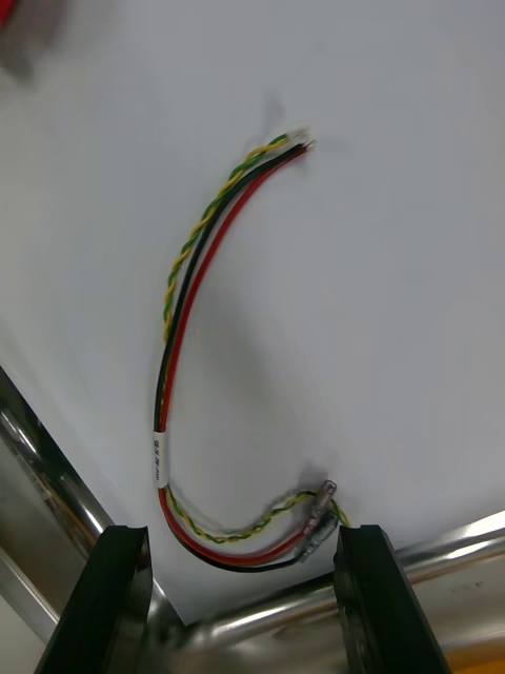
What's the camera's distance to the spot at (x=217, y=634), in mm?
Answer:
167mm
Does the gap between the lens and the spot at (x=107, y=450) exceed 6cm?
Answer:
Yes
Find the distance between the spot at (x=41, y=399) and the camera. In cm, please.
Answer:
14.2cm
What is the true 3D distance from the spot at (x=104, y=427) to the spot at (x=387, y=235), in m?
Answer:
0.112m
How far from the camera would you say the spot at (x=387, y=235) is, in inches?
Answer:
4.7in
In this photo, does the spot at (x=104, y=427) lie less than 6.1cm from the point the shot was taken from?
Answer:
No
